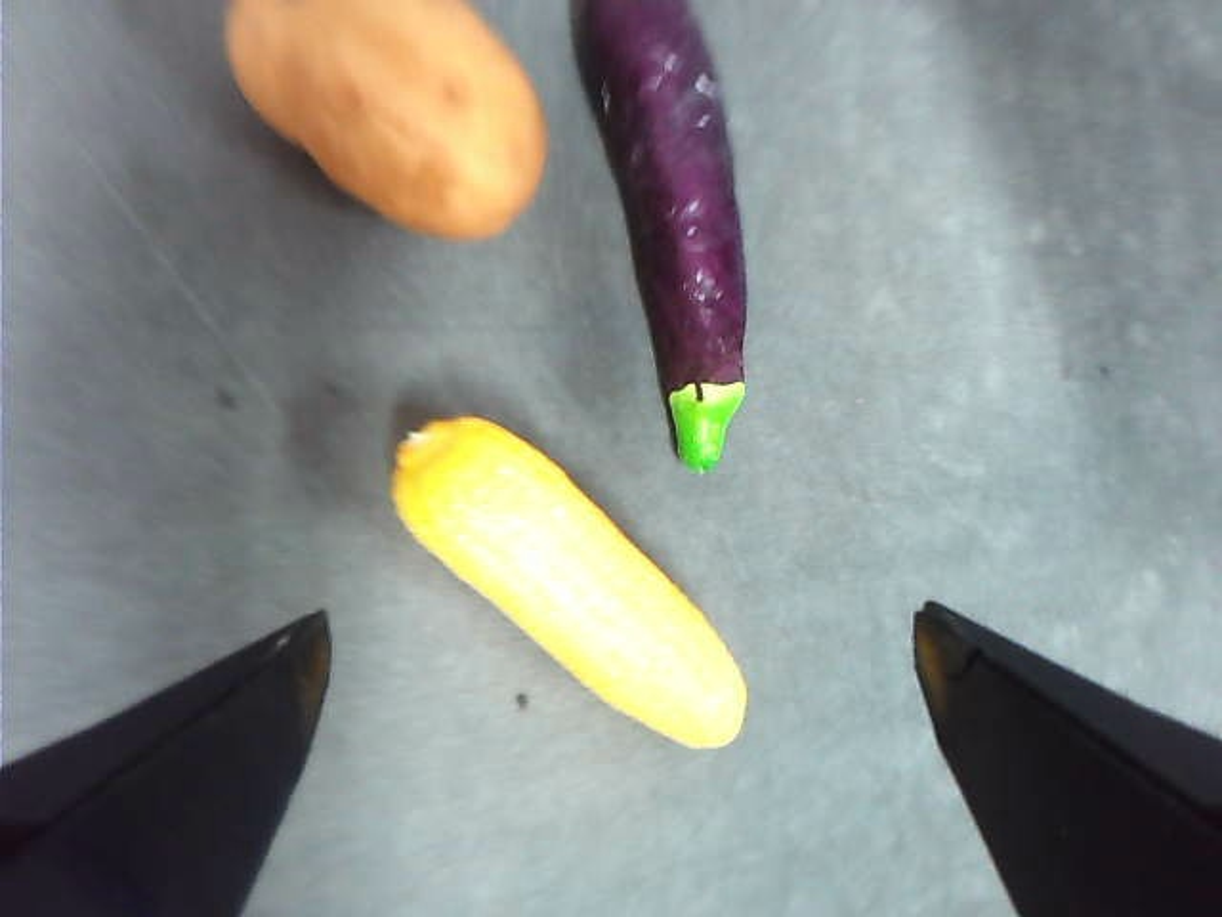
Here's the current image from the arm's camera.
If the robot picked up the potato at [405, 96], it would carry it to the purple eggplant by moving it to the right in the frame.
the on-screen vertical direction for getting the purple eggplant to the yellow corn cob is down
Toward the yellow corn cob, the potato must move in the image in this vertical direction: down.
